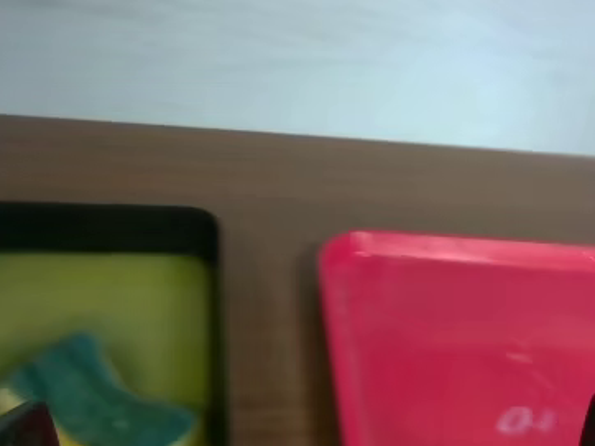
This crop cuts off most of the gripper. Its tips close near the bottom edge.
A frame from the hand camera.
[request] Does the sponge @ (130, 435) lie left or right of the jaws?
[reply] Left.
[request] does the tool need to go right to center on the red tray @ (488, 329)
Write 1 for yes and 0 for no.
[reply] 1
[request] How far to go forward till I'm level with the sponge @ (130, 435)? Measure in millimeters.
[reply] About 109 mm.
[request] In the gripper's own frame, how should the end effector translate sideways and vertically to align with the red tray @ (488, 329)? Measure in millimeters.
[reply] Right 117 mm; down 153 mm.
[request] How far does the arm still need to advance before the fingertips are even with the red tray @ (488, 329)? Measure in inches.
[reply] About 9.5 in.
